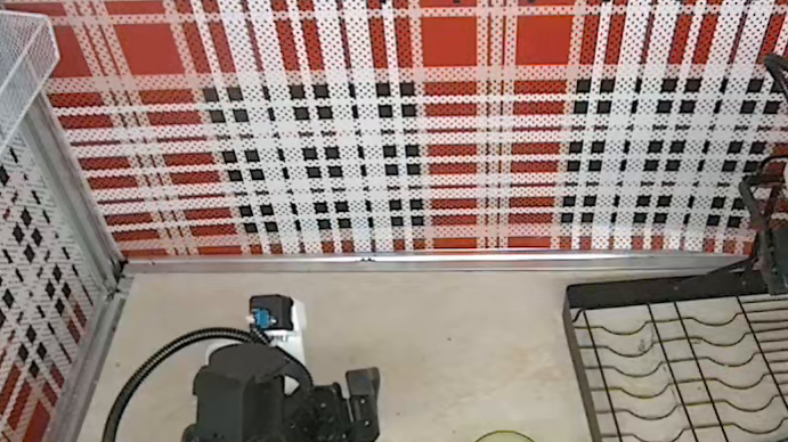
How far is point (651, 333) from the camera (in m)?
1.127
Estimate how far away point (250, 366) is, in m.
0.620
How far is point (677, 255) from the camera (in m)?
1.296
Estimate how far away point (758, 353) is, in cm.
109.9
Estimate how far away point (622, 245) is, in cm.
127.6
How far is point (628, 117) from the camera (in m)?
1.110
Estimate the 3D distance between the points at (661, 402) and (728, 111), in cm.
39.7
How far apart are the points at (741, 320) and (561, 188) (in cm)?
31.4
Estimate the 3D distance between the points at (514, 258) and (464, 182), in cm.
16.1
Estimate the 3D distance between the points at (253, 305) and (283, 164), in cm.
50.2
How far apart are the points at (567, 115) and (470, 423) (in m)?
0.425
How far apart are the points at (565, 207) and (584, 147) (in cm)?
11.7
